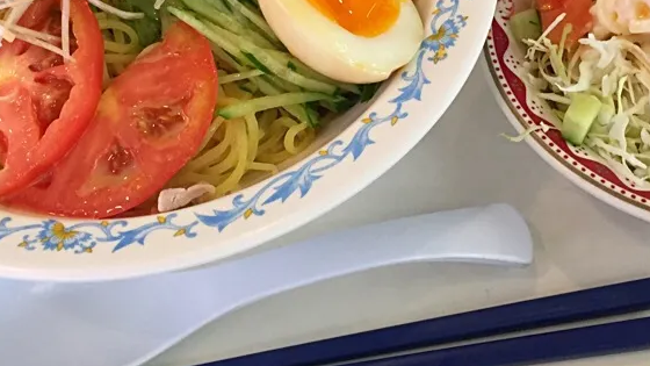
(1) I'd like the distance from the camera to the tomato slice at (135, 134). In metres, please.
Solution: 0.319 meters
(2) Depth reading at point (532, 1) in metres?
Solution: 0.371 meters
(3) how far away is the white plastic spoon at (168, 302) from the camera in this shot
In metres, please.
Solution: 0.313 meters
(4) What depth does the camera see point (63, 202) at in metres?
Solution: 0.310 meters
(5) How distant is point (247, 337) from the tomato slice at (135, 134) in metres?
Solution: 0.065 meters
